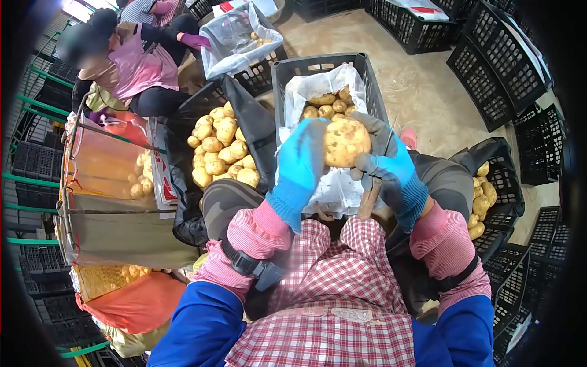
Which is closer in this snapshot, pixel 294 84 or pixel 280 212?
pixel 280 212

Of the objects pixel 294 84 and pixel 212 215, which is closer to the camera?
pixel 212 215

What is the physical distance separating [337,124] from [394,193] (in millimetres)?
125

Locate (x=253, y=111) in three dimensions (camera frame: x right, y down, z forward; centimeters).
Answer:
(-11.3, -22.7, 58.6)

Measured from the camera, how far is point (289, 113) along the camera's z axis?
1.890 feet

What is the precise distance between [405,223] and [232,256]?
10.95 inches

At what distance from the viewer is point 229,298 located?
0.250 m

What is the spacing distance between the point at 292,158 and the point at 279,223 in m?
0.102

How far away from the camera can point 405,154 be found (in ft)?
0.767

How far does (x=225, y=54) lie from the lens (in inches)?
35.12

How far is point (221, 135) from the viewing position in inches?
25.67

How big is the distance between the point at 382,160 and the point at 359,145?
0.037 m

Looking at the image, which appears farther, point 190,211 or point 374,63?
point 374,63

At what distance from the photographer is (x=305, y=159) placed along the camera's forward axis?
237 millimetres

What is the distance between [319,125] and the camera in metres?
0.224

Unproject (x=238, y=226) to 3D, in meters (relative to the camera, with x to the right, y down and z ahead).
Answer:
(-0.074, 0.070, 0.274)

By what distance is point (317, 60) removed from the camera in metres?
0.552

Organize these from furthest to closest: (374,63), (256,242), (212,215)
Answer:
(374,63)
(212,215)
(256,242)

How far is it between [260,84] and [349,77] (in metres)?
0.453

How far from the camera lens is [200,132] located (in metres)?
0.687

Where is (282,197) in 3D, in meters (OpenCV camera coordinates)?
(-0.007, 0.024, 0.261)

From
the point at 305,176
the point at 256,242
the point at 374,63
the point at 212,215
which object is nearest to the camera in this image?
the point at 305,176

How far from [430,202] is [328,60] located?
1.839ft
